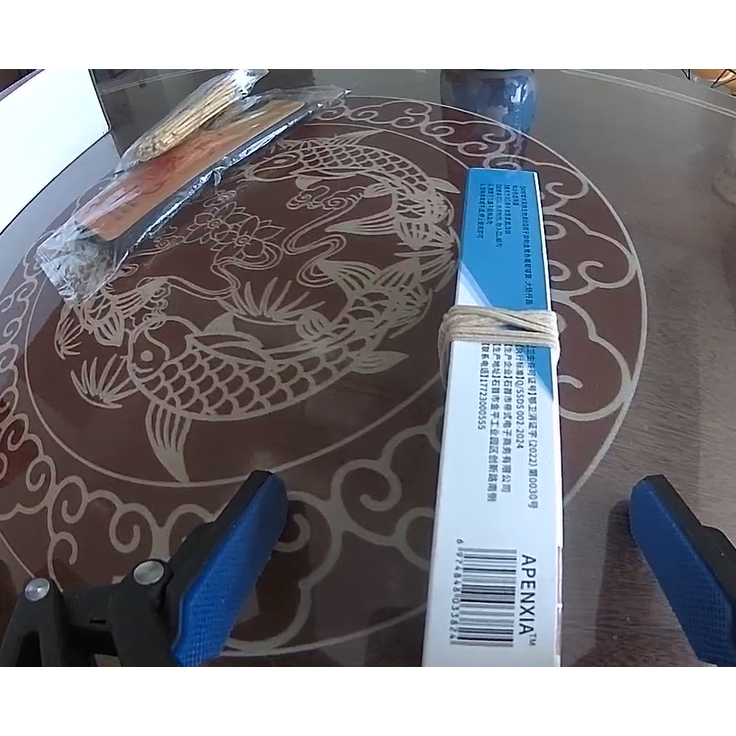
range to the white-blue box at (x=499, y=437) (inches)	3.2
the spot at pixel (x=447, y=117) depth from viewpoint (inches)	9.8
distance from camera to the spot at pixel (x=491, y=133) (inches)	9.1
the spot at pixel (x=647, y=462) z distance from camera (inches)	4.4
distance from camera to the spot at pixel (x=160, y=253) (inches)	8.1
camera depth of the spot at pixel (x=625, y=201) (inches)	7.1
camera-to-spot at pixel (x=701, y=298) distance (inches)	5.6
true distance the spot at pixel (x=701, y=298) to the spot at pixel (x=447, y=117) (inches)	7.5
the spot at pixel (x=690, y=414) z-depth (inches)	4.6
